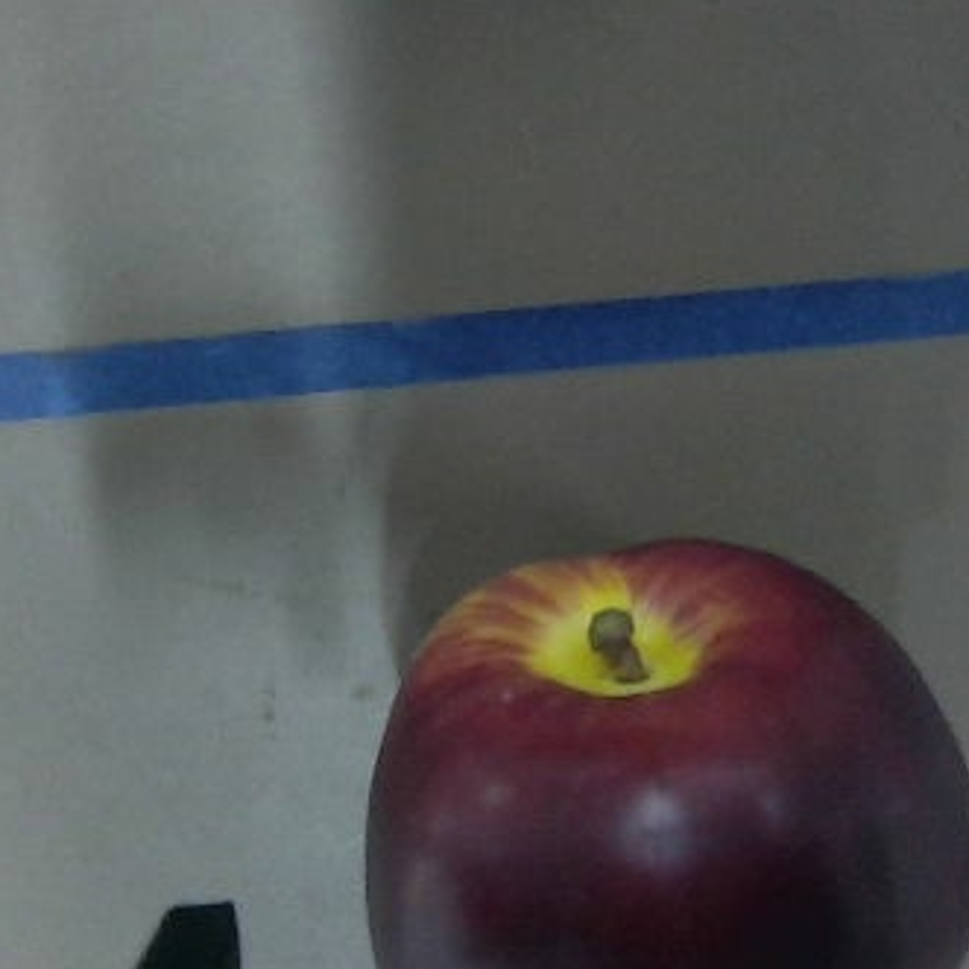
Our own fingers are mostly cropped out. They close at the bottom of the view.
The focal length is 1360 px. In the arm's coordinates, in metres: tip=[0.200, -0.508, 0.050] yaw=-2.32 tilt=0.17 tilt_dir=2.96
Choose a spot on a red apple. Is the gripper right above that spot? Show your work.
Red apple: at (671, 838)
Where the gripper would land: (646, 928)
Error right in the picture ≈ 0.003 m
Error up in the picture ≈ 0.013 m
Picture right, in the arm's axes = (cos(yaw), sin(yaw)) = (cos(-2.32), sin(-2.32)) = (-0.681, -0.732)
Picture up, in the arm's axes = (-sin(yaw), cos(yaw)) = (0.732, -0.681)
Move = error right × picture right + error up × picture up = 0.003 × (-0.681, -0.732) + 0.013 × (0.732, -0.681) = (0.007, -0.011) m
Goal = tip + move = (0.200, -0.508) + (0.007, -0.011) = (0.207, -0.519) m
Distance to move = √(0.007² + (-0.011)²) = 0.013 m
Lined up (within 0.02 m)? 0.013 < 0.02, so yes
